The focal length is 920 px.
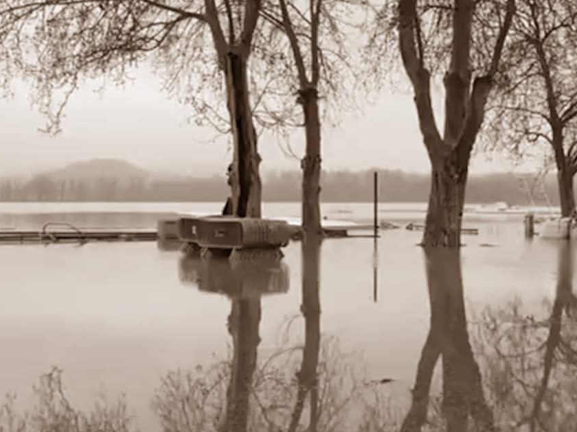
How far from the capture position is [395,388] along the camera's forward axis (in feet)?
21.5

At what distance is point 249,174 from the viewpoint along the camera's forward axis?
71.0 feet

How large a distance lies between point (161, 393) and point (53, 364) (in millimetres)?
1569

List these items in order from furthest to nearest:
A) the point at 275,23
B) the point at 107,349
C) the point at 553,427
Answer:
the point at 275,23 → the point at 107,349 → the point at 553,427

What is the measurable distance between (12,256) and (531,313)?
14239 millimetres

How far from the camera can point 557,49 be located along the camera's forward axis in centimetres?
3075

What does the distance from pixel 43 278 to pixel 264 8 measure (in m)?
14.3

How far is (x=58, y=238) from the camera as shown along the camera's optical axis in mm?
28611

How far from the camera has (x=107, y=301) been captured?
12195 millimetres

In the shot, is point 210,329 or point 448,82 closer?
point 210,329

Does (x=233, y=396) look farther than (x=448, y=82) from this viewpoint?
No

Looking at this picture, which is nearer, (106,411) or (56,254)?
(106,411)

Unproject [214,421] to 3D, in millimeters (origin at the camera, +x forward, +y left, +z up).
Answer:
(5530, 450, -1241)

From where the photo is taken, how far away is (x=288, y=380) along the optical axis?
6810mm

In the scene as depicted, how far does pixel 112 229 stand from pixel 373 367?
1174 inches

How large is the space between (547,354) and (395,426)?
10.1ft

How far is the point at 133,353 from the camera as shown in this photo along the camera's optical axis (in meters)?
8.04

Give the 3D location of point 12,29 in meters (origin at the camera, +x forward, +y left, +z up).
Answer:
(21.74, 6.72, 4.55)

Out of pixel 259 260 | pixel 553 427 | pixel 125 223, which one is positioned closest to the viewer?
pixel 553 427

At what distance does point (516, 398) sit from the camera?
6291 mm

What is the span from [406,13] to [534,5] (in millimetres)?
3449

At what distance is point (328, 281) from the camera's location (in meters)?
15.1

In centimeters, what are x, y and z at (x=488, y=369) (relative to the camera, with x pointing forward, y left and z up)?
(728, -155, -120)
